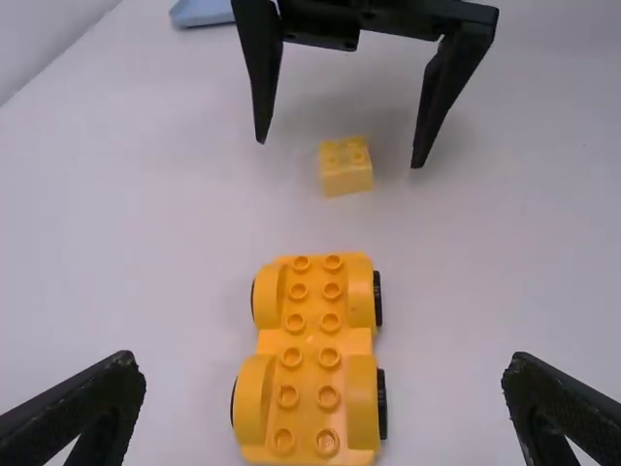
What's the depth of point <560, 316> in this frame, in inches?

7.0

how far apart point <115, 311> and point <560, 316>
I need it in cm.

23.5

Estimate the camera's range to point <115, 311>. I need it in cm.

21.7

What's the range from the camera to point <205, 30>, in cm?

46.1

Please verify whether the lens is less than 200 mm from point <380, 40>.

No

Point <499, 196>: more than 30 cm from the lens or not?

No

